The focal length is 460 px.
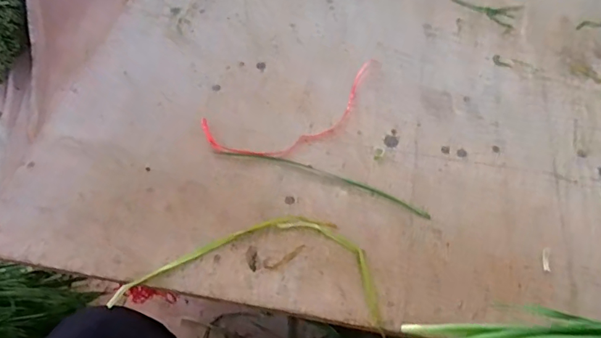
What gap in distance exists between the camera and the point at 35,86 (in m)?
1.113

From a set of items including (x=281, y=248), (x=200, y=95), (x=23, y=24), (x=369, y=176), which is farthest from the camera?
(x=23, y=24)

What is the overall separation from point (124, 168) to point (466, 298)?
388 millimetres

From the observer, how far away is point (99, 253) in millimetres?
468

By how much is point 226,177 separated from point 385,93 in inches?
9.07

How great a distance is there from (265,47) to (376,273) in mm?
352

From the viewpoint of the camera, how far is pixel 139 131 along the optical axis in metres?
0.554

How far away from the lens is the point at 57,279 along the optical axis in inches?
32.78

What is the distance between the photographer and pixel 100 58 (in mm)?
635

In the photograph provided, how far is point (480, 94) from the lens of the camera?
0.582 m

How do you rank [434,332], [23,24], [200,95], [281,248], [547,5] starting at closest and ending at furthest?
[434,332] < [281,248] < [200,95] < [547,5] < [23,24]

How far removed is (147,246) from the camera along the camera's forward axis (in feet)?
1.557

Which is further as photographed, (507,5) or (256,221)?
(507,5)

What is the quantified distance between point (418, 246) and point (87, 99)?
1.434 feet

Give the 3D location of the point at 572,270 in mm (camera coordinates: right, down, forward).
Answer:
(269, 100, 451)

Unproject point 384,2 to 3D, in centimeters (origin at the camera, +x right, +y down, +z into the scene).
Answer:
(12.7, -25.1, 69.4)

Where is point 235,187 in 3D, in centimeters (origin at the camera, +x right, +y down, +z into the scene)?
(-7.2, 2.1, 50.8)

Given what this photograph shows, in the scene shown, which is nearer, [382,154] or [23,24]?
[382,154]

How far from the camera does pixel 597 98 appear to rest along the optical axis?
1.874ft

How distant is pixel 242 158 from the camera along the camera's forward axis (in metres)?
0.530

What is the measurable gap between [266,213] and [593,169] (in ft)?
1.209

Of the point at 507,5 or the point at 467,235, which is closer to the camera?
the point at 467,235

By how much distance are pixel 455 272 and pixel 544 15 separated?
44.1 centimetres
